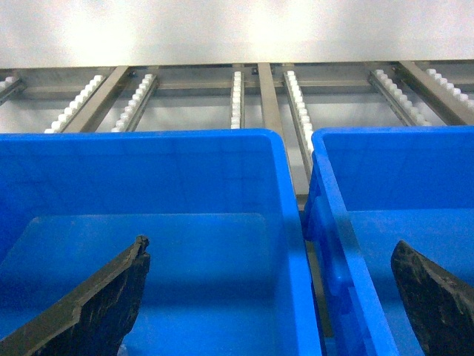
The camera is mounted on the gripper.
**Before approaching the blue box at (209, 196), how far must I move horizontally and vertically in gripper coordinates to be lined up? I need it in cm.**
6.3 cm to the left and 17.8 cm down.

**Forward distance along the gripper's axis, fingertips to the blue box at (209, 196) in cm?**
31.9 cm.

